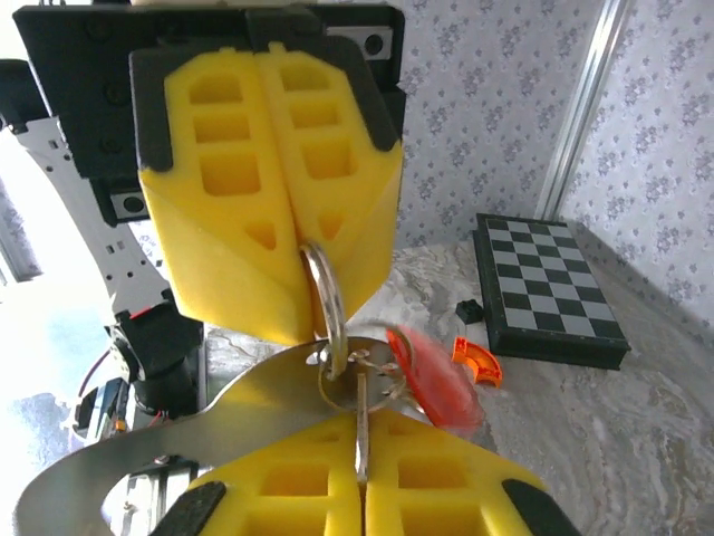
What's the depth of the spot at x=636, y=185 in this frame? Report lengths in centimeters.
76.2
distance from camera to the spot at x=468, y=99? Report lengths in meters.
0.772
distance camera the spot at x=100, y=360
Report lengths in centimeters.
54.9
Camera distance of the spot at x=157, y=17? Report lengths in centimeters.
10.5
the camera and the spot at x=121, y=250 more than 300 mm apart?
yes
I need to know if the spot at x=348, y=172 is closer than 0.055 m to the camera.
no
